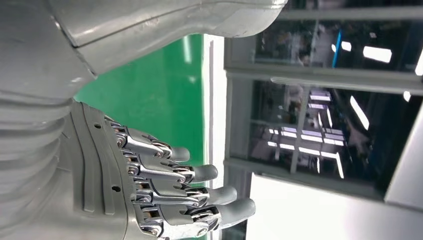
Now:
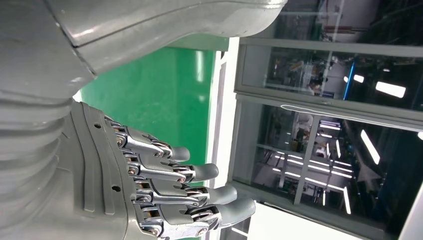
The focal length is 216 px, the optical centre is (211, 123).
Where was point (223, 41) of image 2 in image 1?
hidden
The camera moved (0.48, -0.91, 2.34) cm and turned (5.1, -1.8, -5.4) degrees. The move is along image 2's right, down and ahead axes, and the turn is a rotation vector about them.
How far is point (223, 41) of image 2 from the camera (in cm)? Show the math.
In image 1: hidden, so can't triangulate
Estimated depth ≈ 66.2 cm
